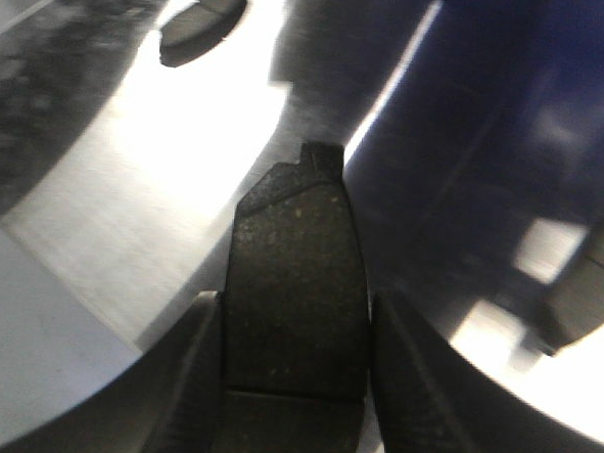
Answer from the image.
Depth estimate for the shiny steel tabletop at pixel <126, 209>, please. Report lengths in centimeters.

~32.7 cm

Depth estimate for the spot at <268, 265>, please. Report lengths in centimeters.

~11.4 cm

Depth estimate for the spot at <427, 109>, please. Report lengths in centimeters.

~36.2 cm

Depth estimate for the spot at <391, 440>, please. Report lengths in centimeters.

~10.5 cm

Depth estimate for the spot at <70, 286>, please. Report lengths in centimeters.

~30.6 cm

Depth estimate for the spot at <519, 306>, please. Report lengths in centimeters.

~29.1 cm

